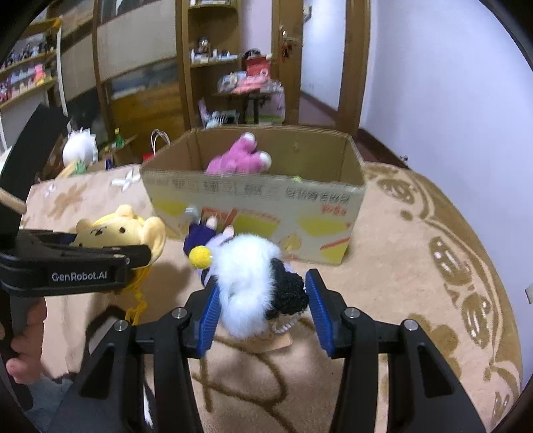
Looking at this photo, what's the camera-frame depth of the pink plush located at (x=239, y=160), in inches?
approx. 10.8 inches

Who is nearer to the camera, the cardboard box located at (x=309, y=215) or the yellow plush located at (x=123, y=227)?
the yellow plush

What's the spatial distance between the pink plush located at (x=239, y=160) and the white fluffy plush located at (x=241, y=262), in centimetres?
approx. 20.1 centimetres

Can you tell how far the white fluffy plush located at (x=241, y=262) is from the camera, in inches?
approx. 4.1 inches

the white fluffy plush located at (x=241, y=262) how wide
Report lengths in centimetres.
approx. 2.8 centimetres

